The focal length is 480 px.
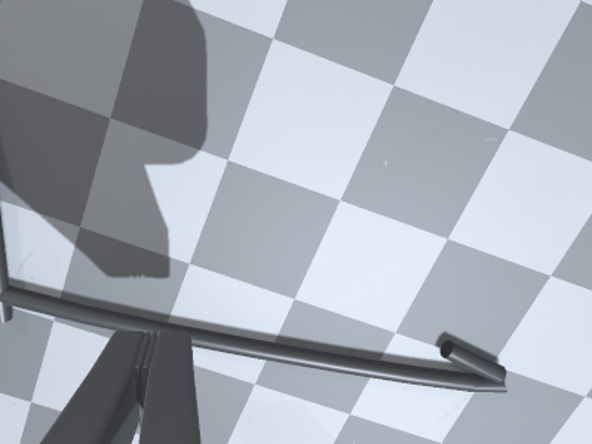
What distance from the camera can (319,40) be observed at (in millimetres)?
139

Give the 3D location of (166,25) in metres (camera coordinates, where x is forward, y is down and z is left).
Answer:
(0.132, -0.056, 0.037)

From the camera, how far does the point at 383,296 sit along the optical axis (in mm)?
172

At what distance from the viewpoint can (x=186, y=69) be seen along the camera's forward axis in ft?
0.450

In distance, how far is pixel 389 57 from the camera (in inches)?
5.63

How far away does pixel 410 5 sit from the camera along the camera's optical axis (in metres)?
0.138

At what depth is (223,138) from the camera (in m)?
0.146

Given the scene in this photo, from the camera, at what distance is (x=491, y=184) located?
16.1 cm

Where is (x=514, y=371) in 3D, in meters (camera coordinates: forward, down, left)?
(0.189, 0.053, -0.077)

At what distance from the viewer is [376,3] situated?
13.7 cm

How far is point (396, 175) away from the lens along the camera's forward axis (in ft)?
0.514
